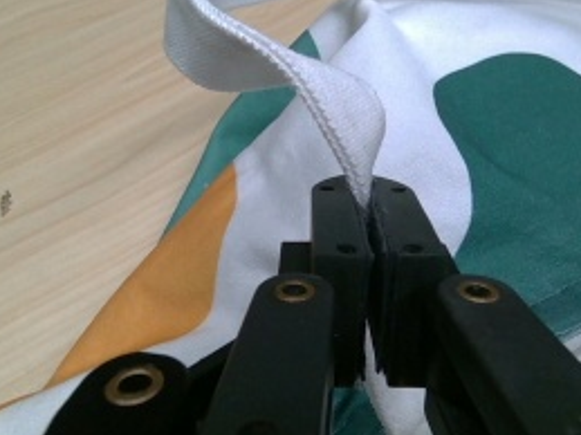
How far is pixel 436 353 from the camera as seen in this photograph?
0.257ft

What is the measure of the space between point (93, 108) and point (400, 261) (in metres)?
0.269

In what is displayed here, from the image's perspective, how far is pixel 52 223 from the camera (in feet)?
0.867

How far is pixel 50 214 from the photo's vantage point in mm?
267

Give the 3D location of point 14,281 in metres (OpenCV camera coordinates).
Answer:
(-0.135, 0.032, 0.250)

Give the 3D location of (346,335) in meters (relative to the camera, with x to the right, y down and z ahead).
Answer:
(0.010, 0.020, 0.084)

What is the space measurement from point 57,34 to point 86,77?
47 mm

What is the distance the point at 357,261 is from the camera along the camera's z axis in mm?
83

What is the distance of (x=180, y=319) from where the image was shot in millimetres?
212

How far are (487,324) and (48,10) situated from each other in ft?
1.221

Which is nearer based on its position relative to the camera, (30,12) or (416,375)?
(416,375)

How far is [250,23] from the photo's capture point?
33.7 centimetres

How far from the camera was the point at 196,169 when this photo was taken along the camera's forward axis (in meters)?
0.252

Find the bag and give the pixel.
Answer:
(568,140)

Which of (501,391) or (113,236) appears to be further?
(113,236)

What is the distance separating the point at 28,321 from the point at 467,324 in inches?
9.10

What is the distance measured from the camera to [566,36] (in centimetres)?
22.4

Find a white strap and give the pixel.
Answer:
(277, 54)

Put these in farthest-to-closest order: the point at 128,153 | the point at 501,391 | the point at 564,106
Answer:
1. the point at 128,153
2. the point at 564,106
3. the point at 501,391
